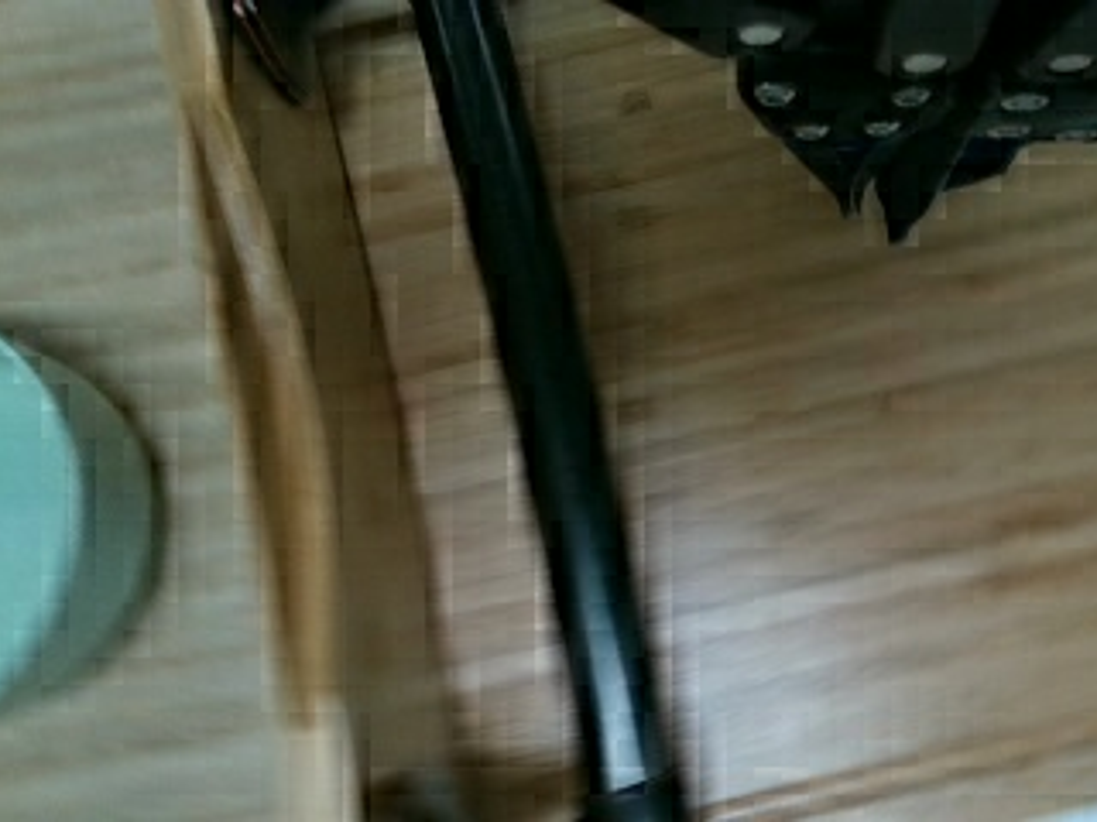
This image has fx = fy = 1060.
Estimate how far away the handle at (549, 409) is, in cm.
24.7
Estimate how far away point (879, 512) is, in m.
0.31
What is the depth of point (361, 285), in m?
0.31
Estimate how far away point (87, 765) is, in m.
0.29
